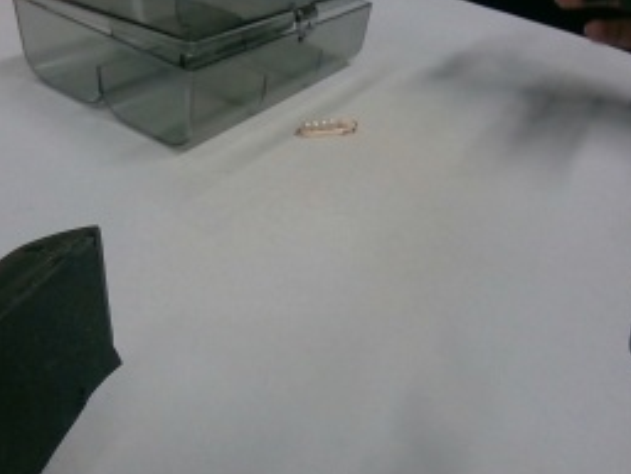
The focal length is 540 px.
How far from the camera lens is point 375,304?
8.09 inches

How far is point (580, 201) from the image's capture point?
0.952 feet

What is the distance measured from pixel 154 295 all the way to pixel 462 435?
0.114 m

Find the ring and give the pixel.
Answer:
(329, 127)

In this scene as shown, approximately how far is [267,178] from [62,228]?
9.4 cm

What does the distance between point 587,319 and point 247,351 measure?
0.139 meters

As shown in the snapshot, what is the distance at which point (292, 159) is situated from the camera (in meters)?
0.276

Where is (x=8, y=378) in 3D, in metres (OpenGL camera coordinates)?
(-0.036, -0.017, -0.063)

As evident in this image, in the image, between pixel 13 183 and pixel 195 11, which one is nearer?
pixel 13 183

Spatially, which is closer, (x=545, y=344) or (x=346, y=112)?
(x=545, y=344)

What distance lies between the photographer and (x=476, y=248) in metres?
0.243

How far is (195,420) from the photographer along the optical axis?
158 mm

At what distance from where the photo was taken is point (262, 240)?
22.4cm

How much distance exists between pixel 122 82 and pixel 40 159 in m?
0.055

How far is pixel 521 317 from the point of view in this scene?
213mm

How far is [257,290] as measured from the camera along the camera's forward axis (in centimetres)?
20.2

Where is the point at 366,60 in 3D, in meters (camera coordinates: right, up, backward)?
(0.038, 0.132, -0.399)

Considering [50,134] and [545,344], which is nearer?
[545,344]
